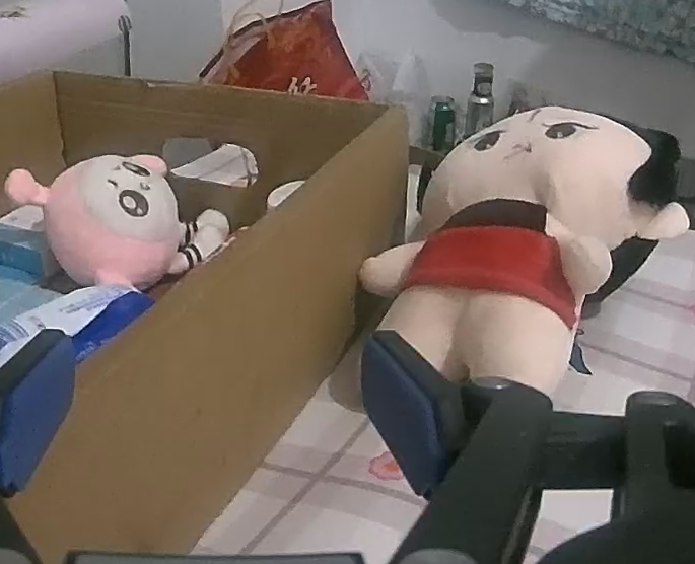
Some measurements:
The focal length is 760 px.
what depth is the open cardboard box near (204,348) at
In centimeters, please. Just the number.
25.8

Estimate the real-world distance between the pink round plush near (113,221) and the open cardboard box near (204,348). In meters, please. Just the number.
0.188

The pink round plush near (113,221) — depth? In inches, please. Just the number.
16.4

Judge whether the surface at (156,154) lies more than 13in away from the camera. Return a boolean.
True

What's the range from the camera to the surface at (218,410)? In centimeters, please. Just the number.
27.7

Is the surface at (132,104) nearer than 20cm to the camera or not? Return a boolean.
False

